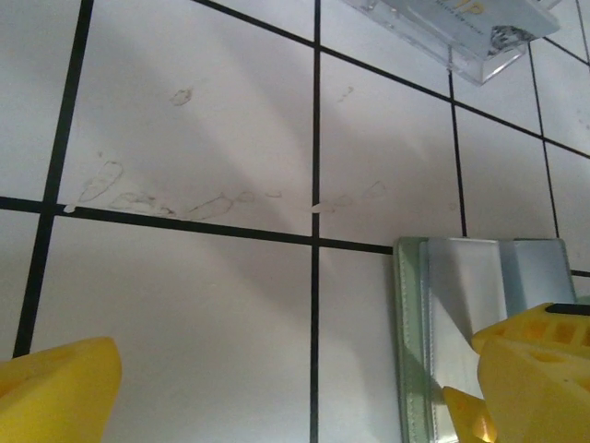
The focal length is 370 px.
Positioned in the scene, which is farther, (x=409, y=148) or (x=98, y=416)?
(x=409, y=148)

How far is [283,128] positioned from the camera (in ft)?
0.537

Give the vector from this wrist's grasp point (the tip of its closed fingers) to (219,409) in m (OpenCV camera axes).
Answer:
(-0.027, 0.031, 0.034)

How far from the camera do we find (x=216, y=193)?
143 mm

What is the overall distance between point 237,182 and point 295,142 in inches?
1.40

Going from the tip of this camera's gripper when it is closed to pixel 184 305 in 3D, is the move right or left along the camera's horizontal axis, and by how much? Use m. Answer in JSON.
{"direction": "left", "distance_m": 0.040}

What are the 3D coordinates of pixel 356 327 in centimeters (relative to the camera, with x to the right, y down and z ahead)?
(2.8, 4.6, 16.1)

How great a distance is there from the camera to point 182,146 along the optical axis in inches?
5.52

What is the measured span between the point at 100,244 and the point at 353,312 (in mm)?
105

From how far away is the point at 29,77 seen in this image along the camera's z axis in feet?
0.394

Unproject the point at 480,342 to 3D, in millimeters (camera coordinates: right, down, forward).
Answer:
(90, 57, 174)

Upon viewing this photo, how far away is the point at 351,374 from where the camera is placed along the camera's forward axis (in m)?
0.155

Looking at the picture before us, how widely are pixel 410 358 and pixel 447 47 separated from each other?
0.638ft

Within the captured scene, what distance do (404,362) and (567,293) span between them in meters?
0.138

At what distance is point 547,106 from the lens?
0.285 metres

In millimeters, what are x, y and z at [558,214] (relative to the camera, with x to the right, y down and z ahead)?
(191, -7, 261)

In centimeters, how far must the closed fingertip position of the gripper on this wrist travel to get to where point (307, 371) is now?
5.8

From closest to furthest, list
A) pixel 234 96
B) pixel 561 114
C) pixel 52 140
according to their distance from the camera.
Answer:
pixel 52 140, pixel 234 96, pixel 561 114

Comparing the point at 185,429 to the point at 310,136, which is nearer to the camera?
the point at 185,429

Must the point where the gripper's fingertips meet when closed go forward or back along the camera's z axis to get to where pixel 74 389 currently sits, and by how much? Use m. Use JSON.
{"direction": "back", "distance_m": 0.017}

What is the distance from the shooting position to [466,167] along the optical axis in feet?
0.726

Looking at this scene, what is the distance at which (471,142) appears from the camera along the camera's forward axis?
0.228 m

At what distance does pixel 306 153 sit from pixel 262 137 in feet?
0.073

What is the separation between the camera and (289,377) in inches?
5.60

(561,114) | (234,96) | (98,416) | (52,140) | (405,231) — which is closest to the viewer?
(98,416)

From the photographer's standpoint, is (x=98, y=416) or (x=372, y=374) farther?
(x=372, y=374)
